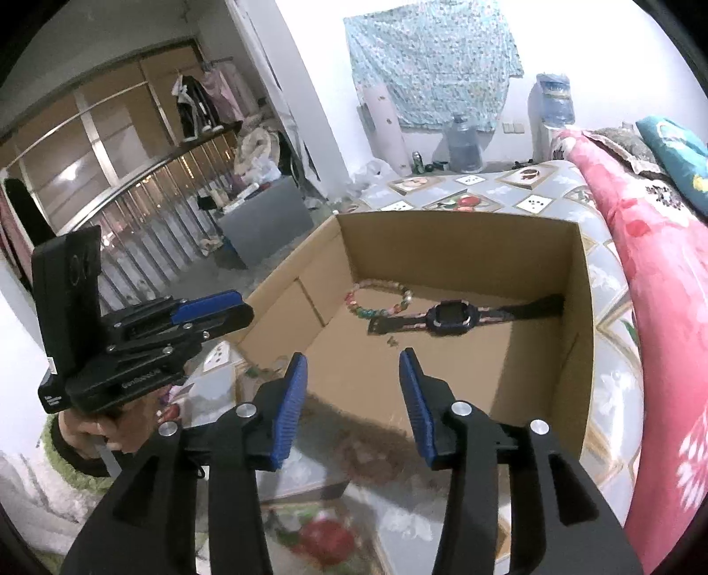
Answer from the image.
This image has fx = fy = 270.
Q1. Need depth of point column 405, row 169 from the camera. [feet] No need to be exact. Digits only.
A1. 7

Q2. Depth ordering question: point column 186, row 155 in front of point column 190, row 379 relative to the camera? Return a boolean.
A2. false

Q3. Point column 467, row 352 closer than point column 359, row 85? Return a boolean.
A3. true

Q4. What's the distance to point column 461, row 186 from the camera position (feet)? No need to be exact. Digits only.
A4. 2

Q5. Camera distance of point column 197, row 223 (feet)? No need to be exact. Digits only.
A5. 8

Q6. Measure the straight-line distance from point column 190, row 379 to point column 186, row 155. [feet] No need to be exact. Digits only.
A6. 9

